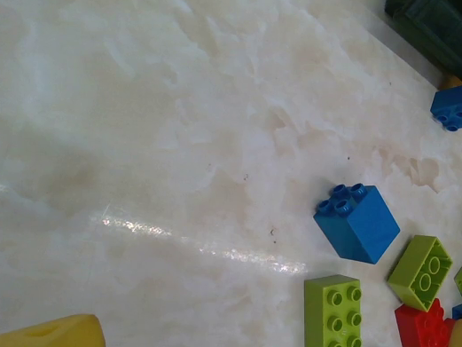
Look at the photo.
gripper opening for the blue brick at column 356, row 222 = 1.7 inches.
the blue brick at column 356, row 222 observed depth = 8.2 inches.
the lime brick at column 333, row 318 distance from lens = 8.4 inches.
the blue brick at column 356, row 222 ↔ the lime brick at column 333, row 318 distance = 2.4 inches.
